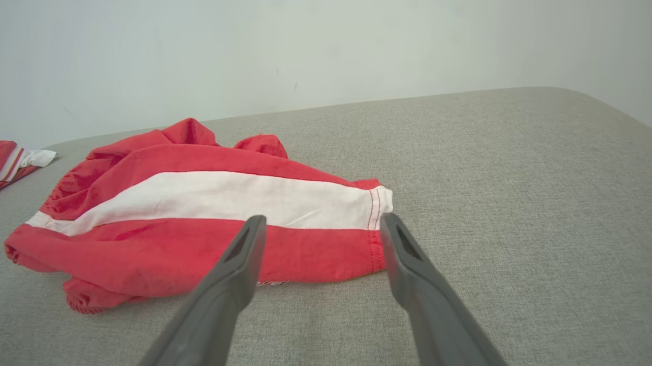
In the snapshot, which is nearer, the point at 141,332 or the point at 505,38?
the point at 141,332

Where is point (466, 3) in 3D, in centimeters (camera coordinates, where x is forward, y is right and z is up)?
(53.1, 25.2, 32.1)

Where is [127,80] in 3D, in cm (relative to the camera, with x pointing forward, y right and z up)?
(66.8, -44.7, 23.0)

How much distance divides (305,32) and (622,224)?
1.861ft

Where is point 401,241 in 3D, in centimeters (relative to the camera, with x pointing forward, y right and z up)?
(9.5, 2.6, -2.0)

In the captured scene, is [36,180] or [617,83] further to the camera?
[617,83]

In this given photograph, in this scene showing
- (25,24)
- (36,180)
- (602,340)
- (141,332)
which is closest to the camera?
(602,340)

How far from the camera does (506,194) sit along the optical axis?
0.229 m

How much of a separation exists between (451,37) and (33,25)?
87.2cm

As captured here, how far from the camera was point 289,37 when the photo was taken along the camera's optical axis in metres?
0.592

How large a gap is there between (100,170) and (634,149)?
498 millimetres

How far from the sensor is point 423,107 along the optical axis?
1.318 feet

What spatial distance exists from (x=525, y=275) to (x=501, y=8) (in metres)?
0.548

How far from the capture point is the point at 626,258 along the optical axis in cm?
16.9

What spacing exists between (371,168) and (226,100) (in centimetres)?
50.0

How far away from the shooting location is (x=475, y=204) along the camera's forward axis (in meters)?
0.225

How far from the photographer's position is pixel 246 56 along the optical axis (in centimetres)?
61.7

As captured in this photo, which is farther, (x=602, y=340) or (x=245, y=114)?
(x=245, y=114)

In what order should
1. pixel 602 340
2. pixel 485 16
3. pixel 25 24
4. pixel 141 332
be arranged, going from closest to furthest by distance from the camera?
pixel 602 340 < pixel 141 332 < pixel 485 16 < pixel 25 24

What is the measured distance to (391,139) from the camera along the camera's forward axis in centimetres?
32.7

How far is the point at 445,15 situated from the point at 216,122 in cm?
45.3

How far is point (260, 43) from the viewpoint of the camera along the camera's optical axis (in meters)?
0.603

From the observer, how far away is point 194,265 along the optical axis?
180mm
